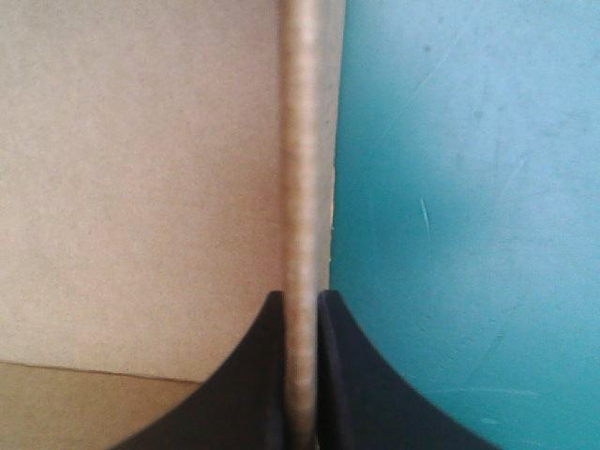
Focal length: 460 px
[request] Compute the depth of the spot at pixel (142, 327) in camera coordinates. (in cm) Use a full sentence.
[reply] In camera coordinates, the spot at pixel (142, 327) has a depth of 18.7cm.
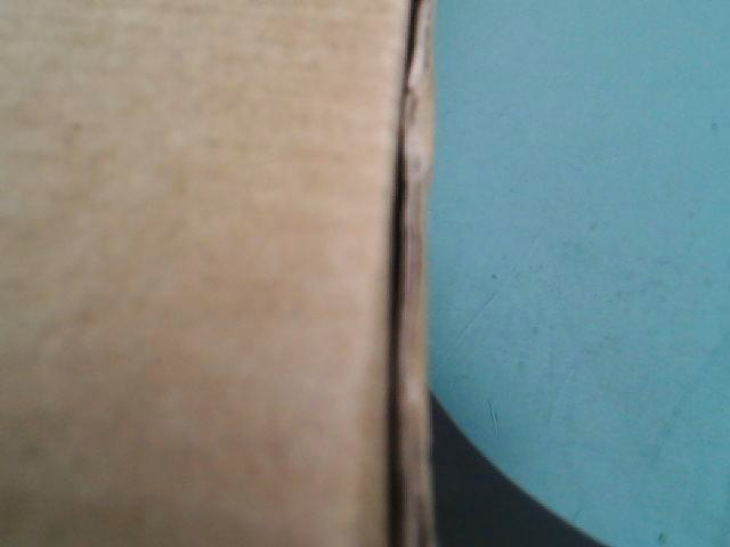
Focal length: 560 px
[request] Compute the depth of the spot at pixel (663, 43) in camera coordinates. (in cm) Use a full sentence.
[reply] In camera coordinates, the spot at pixel (663, 43) has a depth of 24.9cm.
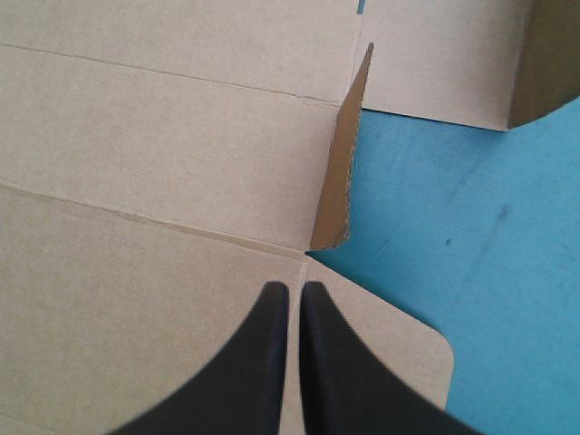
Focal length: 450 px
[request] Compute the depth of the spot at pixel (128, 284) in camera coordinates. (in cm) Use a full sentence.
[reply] In camera coordinates, the spot at pixel (128, 284) has a depth of 30.4cm.
